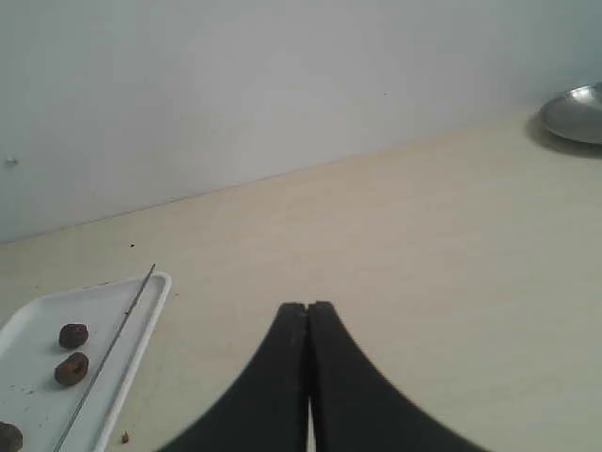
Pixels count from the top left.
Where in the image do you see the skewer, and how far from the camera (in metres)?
(113, 344), 0.44 m
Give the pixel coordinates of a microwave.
Not in frame
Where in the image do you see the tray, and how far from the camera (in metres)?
(141, 330), 0.45 m
